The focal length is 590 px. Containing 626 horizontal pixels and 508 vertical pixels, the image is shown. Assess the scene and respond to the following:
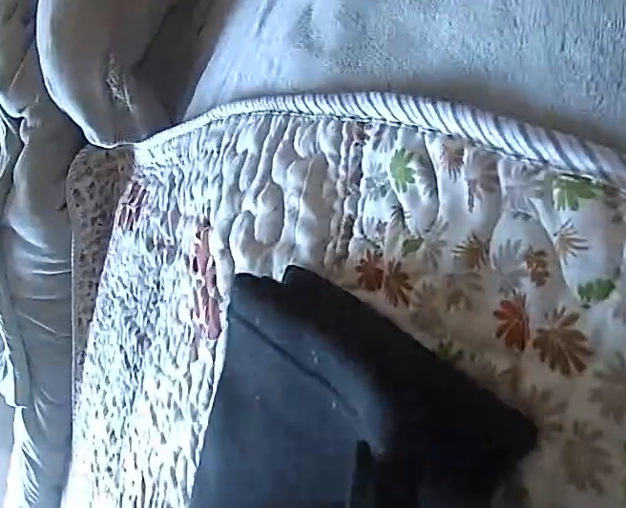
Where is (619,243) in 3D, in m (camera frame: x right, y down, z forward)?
(0.057, -0.003, 0.099)

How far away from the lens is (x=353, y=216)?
0.593ft

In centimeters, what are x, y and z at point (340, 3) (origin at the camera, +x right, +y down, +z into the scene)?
(0.9, -10.4, 22.7)

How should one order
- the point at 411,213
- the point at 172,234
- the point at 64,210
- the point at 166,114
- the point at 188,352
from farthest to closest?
the point at 64,210
the point at 166,114
the point at 172,234
the point at 188,352
the point at 411,213

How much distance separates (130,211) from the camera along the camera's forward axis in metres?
0.57

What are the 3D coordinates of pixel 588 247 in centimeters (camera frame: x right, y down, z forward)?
(5.3, -0.2, 10.5)

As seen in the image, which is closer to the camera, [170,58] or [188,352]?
[188,352]

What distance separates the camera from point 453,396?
11.3cm

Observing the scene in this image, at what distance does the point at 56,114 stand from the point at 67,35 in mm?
207

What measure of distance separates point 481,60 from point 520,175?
4.4cm

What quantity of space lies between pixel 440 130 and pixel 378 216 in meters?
0.03

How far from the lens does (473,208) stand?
0.14m

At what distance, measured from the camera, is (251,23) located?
0.36 metres

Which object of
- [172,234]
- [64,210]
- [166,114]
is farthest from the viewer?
[64,210]

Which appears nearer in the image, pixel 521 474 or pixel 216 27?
pixel 521 474

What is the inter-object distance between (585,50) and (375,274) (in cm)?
8.3

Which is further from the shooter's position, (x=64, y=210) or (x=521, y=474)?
(x=64, y=210)

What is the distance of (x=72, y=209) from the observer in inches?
27.55

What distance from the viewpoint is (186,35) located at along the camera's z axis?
51.4 cm

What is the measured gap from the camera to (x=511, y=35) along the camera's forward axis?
5.53 inches

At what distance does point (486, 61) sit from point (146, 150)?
17.58 inches

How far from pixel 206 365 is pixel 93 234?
1.730 feet

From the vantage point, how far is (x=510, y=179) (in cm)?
12.5
